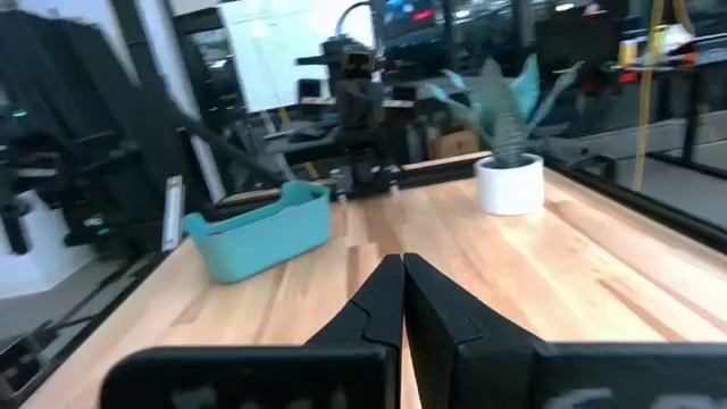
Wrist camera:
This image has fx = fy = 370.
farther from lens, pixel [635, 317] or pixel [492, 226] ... pixel [492, 226]
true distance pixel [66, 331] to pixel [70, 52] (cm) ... 279.1
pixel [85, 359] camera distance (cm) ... 39.6
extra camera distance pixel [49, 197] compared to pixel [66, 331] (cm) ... 27.6
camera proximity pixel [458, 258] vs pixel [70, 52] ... pixel [458, 258]
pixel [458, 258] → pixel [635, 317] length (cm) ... 19.3
